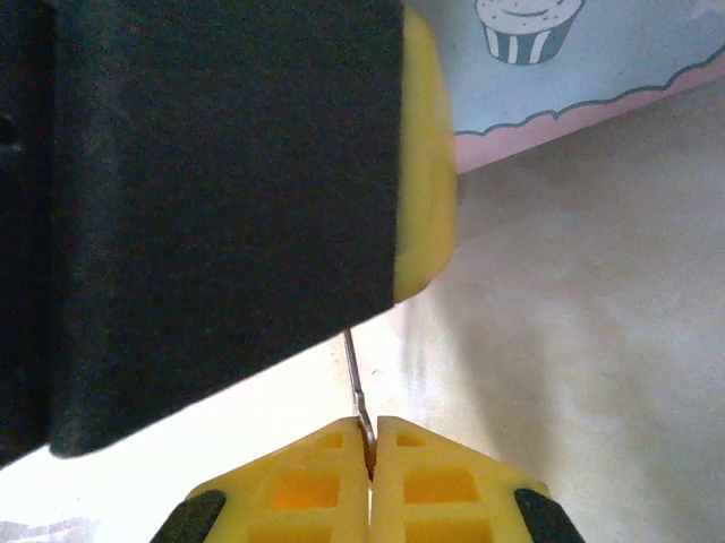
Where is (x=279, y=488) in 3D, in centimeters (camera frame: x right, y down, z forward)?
(-1.3, 3.4, 7.0)

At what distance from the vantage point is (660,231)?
0.296 feet

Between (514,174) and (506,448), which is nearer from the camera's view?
(506,448)

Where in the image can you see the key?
[356,386]

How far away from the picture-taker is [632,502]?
0.077 m

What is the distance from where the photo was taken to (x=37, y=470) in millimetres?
300

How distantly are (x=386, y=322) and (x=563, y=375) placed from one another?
0.053 meters

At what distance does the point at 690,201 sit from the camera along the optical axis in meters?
0.089

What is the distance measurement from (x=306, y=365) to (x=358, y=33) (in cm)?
11.7

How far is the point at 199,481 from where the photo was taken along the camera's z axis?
0.166m

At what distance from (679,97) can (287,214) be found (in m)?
0.100

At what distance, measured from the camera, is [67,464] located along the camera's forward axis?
0.872 feet

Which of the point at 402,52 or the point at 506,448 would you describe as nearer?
the point at 402,52

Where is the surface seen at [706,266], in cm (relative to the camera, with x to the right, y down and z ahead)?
(6.4, -0.2, 8.3)

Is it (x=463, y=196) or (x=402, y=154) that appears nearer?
(x=402, y=154)

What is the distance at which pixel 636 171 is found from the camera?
3.88 inches

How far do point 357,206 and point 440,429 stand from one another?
0.075m

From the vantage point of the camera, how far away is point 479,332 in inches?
4.34
